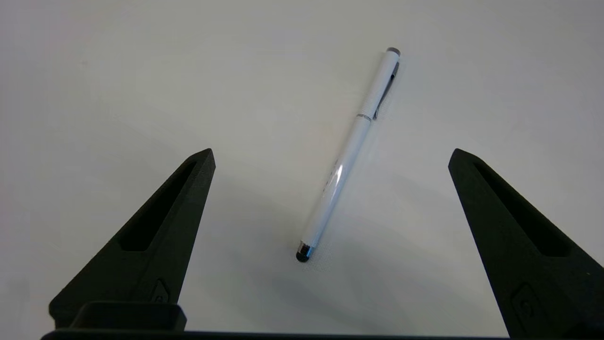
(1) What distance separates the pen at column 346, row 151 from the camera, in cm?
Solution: That's 19.9 cm.
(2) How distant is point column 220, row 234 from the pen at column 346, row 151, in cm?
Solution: approx 9.8 cm
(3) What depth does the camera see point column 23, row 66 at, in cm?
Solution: Maybe 24.0 cm.
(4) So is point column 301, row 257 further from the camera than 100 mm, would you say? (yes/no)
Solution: yes
